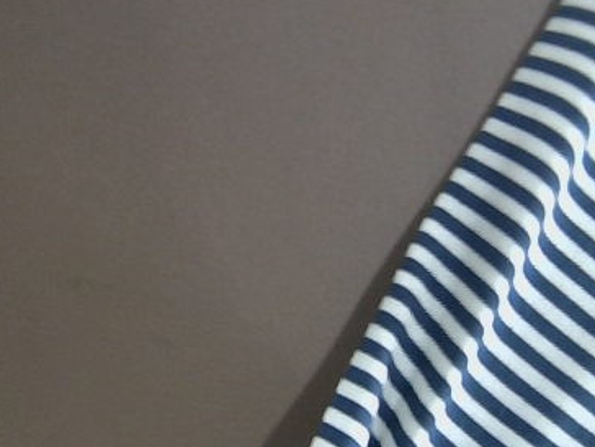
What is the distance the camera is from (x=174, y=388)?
0.156 metres

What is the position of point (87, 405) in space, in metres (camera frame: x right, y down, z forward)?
(-0.044, 0.038, 0.154)

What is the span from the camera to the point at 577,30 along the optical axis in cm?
17.0

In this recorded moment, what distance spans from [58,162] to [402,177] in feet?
0.240

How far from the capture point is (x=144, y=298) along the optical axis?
0.157 metres

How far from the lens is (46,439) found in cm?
15.2

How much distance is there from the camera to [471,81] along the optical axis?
0.552 ft

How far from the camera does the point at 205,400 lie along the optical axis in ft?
0.514

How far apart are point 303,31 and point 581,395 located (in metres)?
0.096

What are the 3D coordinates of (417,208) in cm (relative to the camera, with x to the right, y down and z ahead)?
(2.5, -0.3, 16.5)

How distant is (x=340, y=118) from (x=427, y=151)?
0.020m

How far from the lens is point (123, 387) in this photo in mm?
155

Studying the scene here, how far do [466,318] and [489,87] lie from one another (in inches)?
1.95

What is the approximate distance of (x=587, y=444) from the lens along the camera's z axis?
0.163m

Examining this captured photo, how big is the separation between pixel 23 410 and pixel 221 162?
0.066m

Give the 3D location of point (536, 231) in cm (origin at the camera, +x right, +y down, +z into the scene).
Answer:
(4.9, 0.2, 16.3)

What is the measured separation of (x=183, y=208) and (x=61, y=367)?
4.2 cm

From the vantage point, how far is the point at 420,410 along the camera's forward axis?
6.21 inches
